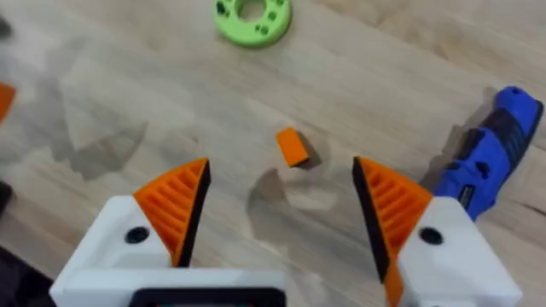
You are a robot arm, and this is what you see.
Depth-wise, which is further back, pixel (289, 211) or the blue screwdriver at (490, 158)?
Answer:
Pixel (289, 211).
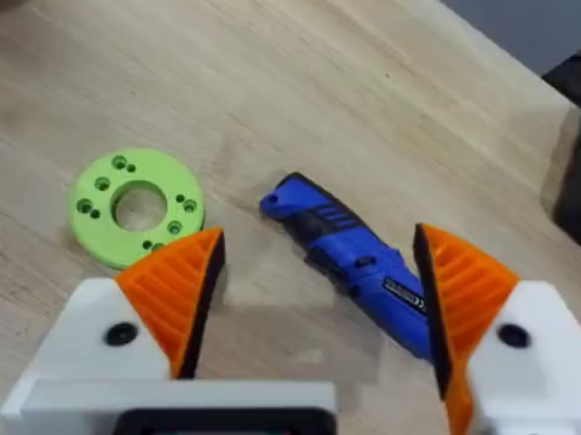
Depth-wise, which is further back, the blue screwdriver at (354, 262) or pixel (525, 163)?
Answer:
Pixel (525, 163).
